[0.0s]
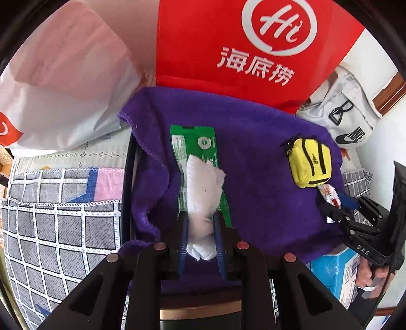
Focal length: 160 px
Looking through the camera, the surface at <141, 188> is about 13.8 cm away.
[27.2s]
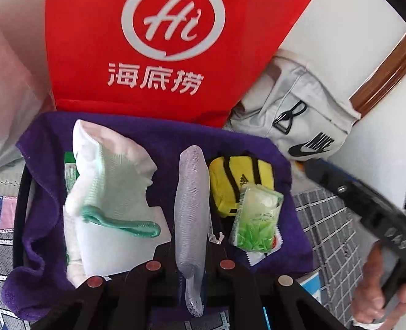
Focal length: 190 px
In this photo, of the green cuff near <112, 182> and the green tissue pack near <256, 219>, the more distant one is the green tissue pack.
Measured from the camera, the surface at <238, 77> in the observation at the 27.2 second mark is 19.2 cm away.
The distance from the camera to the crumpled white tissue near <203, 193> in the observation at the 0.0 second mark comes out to 13.3 cm.
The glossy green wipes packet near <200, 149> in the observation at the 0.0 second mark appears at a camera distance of 17.5 cm.
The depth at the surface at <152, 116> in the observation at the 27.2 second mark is 21.5 cm.
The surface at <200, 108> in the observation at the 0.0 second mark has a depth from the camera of 18.0 cm.
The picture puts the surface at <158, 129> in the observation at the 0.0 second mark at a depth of 16.4 cm.
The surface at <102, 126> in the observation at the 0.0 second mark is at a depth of 13.8 cm.
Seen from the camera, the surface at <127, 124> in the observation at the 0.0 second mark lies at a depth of 16.7 cm.
